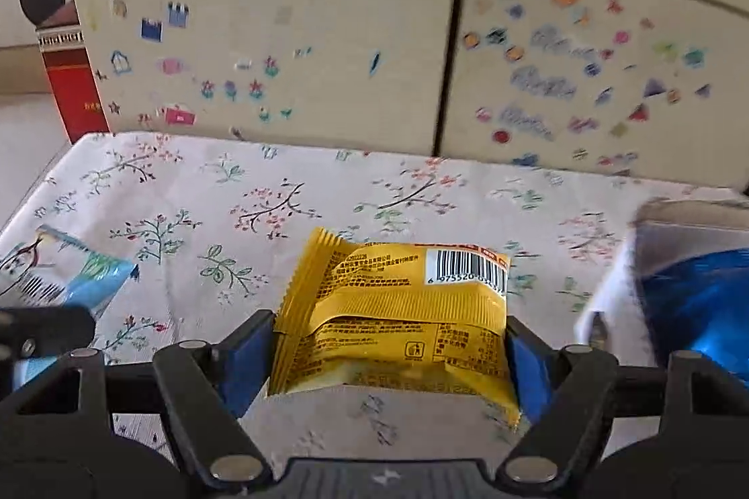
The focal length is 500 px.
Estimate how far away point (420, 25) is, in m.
0.285
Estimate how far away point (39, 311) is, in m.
0.135
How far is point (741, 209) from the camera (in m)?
0.177
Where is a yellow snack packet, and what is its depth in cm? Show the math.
Position in the image: (406, 316)
Opposite edges: (279, 309), (503, 334)
Size in pixels = sqrt((503 - 279)^2 + (334 - 309)^2) = 225 px
Actual size: about 6.0 cm
Distance from the camera = focal length * actual size / size in pixels = 500 * 6.0 / 225 = 13.3 cm
